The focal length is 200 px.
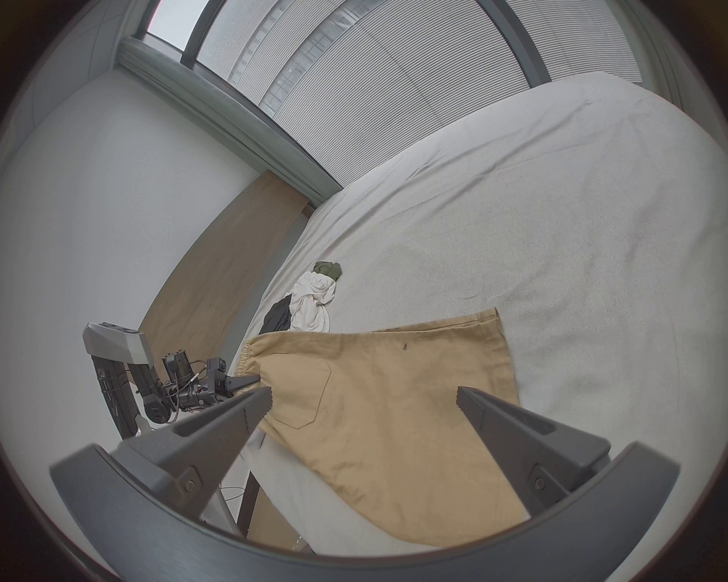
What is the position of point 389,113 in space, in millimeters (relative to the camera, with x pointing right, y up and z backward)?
(142, 967, -828)

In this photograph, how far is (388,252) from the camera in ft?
1.483

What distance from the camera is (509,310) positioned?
20.7 centimetres

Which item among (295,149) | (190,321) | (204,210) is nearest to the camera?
(190,321)

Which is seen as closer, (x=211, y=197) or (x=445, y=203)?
(x=445, y=203)

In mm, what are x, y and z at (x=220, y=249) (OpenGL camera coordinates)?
(-762, 229, -896)

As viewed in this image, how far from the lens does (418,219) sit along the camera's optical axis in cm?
43.8

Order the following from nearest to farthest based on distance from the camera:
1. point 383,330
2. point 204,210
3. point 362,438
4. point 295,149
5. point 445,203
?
point 362,438
point 383,330
point 445,203
point 204,210
point 295,149

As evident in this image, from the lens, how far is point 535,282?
7.72 inches

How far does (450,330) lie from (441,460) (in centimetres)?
15.8

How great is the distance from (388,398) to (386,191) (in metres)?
0.665

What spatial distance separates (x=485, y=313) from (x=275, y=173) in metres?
1.482

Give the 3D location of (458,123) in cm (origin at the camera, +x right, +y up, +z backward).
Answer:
(41.3, 72.7, -63.2)

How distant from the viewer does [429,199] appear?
1.479 feet

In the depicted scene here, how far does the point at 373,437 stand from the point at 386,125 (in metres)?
1.306

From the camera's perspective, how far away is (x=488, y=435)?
0.062 m

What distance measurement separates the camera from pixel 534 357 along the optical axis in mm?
161

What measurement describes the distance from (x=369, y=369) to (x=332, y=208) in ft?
3.180

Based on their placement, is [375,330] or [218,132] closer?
[375,330]

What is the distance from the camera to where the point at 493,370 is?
0.614 feet

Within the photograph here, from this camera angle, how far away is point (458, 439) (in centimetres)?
16.9

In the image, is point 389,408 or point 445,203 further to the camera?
point 445,203

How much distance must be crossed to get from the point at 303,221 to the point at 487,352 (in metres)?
1.377
